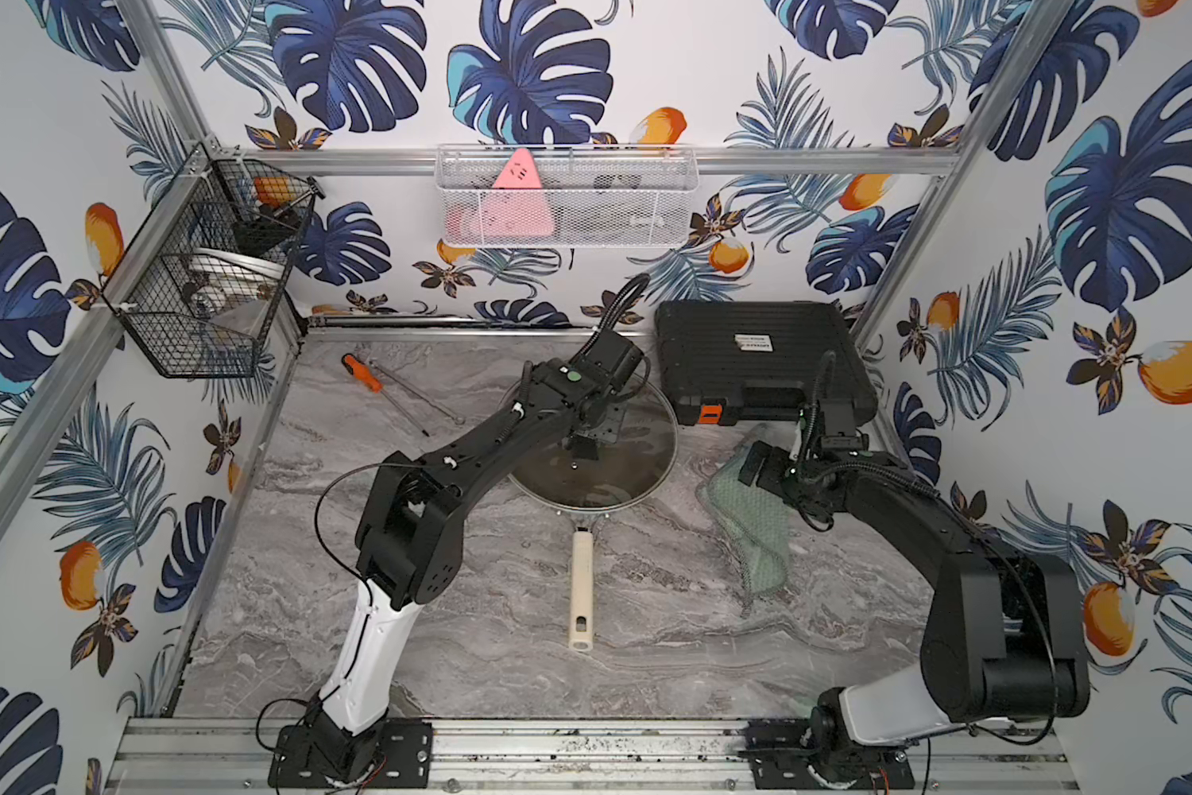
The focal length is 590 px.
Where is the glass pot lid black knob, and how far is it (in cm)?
(632, 463), 100.0 cm
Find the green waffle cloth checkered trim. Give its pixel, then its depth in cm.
(757, 525), 94.4 cm
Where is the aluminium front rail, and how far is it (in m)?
(156, 754), 0.775 m
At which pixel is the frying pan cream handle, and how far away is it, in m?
(581, 569), 0.813 m
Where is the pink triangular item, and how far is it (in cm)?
(516, 199), 93.4 cm
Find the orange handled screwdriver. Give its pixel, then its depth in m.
(350, 362), 1.160 m
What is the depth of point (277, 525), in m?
0.972
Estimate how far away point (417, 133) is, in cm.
92.8
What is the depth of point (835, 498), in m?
0.670
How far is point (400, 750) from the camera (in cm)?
75.7
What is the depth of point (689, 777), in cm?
75.0
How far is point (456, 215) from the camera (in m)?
0.900
